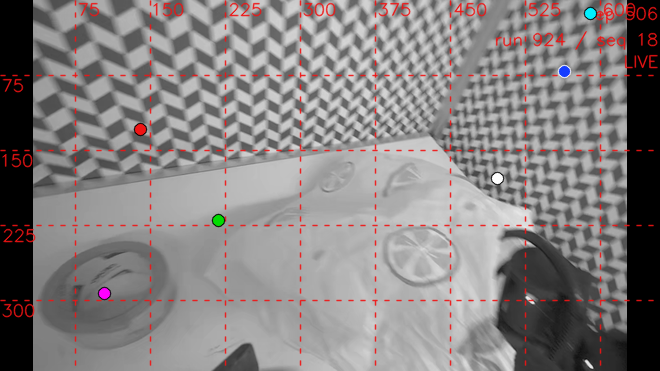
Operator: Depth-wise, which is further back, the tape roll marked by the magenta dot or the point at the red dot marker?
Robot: The farther one is the point at the red dot marker.
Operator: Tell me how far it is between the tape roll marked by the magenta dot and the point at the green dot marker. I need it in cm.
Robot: roughly 15.3 cm
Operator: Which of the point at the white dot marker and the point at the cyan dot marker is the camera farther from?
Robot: I'd go with the point at the white dot marker.
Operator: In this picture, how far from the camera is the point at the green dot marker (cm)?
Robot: Its depth is about 48.2 cm.
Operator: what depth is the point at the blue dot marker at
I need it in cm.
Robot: Roughly 46.7 cm from the viewpoint.
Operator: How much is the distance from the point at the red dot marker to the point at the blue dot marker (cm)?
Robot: It's about 73.8 cm.
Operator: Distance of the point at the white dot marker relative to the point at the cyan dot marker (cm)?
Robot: ~34.7 cm
